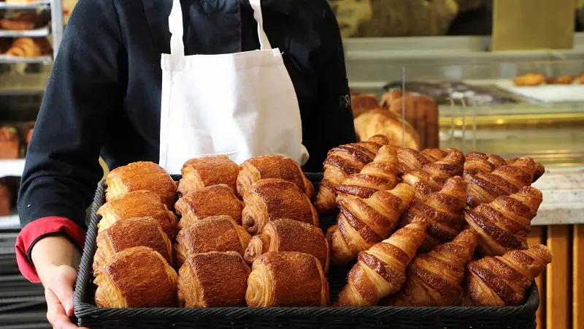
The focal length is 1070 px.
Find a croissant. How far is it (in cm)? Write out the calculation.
Location: (436, 275)
Edge pixels: (391, 305), (477, 238)
Apparent span = √((477 - 391)² + (305 - 238)²) = 109 px
Actual span ≈ 12.7 cm
Depth = focal length × actual span / apparent span = 1070 × 12.7 / 109 = 124.7 cm
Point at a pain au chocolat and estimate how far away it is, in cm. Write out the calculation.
Location: (137, 210)
Edge pixels: (99, 208), (175, 215)
Apparent span = √((175 - 99)² + (215 - 208)²) = 76 px
Actual span ≈ 9.5 cm
Depth = focal length × actual span / apparent span = 1070 × 9.5 / 76 = 133.8 cm
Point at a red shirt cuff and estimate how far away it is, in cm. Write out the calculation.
Location: (40, 232)
Edge pixels: (16, 259), (72, 221)
Apparent span = √((72 - 16)² + (259 - 221)²) = 68 px
Actual span ≈ 9.7 cm
Depth = focal length × actual span / apparent span = 1070 × 9.7 / 68 = 152.6 cm
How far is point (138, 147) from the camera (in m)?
1.832
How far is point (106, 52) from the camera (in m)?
1.726
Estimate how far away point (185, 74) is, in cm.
174.5
